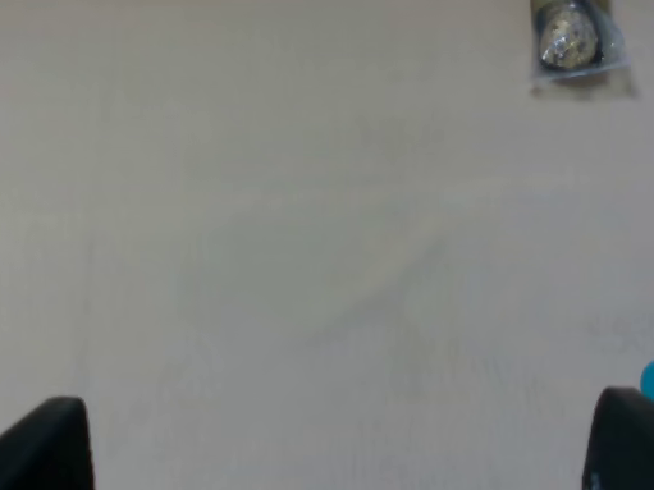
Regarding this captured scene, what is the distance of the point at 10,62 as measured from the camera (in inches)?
17.95

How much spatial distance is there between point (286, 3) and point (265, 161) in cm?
12.2

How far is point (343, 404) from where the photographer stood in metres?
0.36

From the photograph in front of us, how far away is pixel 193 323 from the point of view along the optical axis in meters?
0.38

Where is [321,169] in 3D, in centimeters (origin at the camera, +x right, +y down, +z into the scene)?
(-0.3, -4.1, 42.6)

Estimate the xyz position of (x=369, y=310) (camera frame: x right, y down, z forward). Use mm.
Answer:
(21, 32, 383)

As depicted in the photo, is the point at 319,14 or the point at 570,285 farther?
the point at 319,14

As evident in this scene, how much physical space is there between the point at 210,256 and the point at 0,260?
10.4 cm

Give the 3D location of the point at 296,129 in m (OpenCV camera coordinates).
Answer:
(-0.017, -0.065, 0.439)

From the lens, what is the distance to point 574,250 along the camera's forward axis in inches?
15.95

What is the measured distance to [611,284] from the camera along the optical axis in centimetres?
39.5

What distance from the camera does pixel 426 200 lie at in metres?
0.42

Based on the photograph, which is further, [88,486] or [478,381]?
[478,381]

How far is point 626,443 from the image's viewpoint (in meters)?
0.11

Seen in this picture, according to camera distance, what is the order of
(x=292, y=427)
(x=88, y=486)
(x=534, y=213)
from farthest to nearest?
1. (x=534, y=213)
2. (x=292, y=427)
3. (x=88, y=486)

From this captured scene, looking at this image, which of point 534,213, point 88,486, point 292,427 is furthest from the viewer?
point 534,213

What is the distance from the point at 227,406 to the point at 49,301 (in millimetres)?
104

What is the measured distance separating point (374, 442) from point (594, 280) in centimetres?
14.2

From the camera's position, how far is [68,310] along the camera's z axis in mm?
376

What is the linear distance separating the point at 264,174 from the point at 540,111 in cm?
16.4

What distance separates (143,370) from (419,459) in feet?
0.44

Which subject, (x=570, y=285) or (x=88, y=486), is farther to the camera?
(x=570, y=285)

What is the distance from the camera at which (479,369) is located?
1.212 ft
